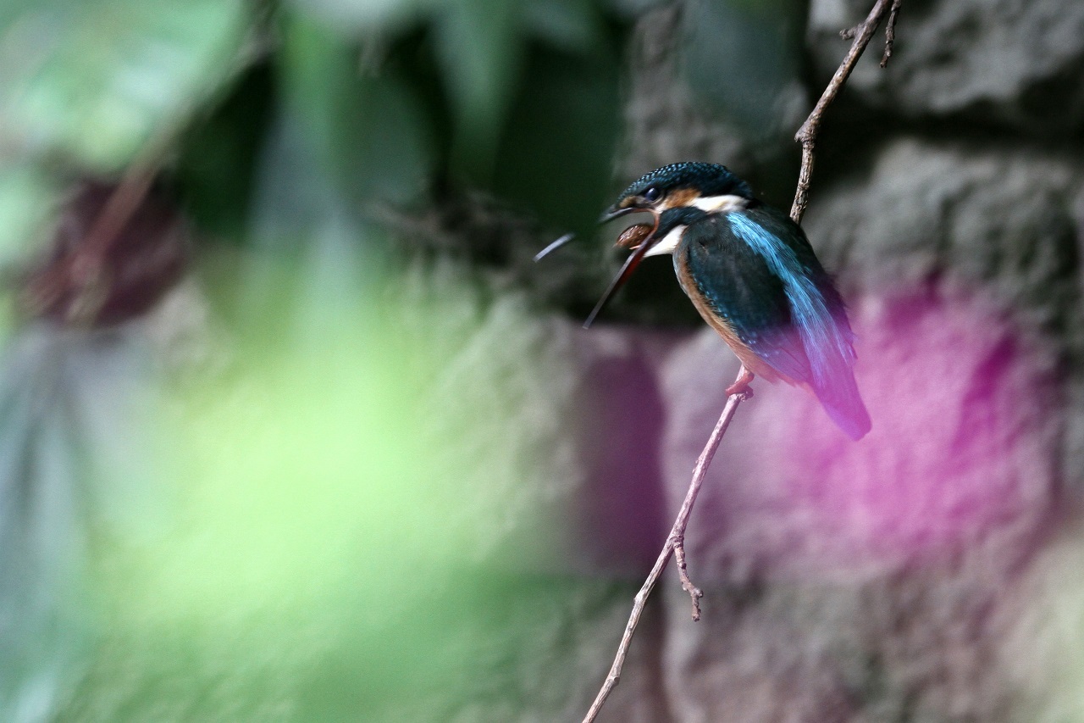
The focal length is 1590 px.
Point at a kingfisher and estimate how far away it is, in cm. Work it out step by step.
Pixel: (743, 280)
Endpoints: (643, 176), (867, 430)
Size in pixels = sqrt((867 - 643)**2 + (430 - 176)**2) = 339 px
Actual size ~ 11.7 cm
Distance from the camera = focal length * actual size / size in pixels = 1590 * 11.7 / 339 = 54.9 cm
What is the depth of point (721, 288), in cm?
54.5
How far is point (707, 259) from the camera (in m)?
0.543
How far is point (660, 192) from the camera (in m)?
0.538
